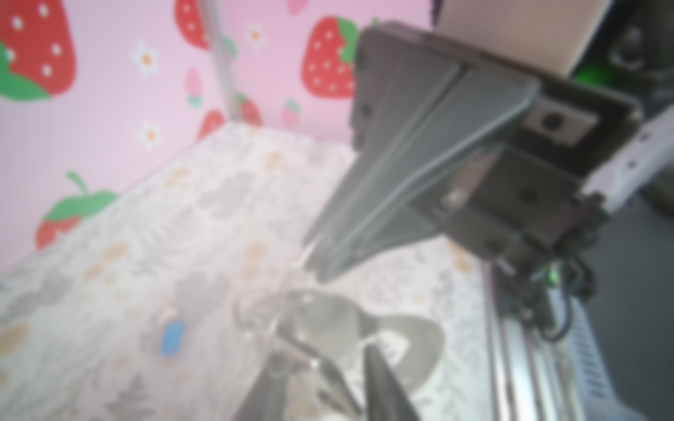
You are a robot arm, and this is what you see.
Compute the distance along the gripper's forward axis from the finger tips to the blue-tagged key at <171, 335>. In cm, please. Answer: 15.5 cm
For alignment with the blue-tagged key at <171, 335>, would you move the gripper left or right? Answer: left
